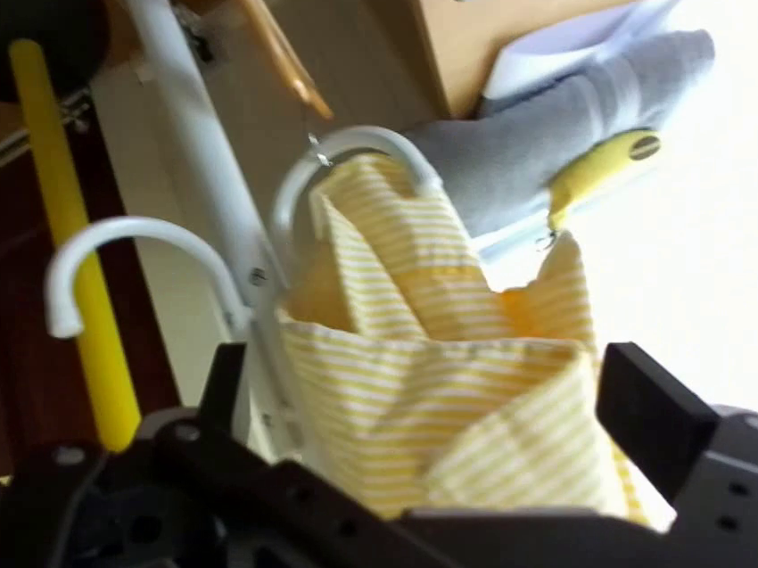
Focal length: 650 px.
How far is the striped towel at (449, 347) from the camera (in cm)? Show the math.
Physical size ≈ 16.2 cm
Opposite edges: (300, 382), (590, 315)
Size in pixels = √((590 − 300)² + (382 − 315)²) = 298 px
Distance from the camera = focal length × physical size ÷ size in pixels = 650 × 16.2 ÷ 298 = 35.3 cm
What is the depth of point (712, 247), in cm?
95.3
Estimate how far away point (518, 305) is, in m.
0.39
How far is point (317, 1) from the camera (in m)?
1.40
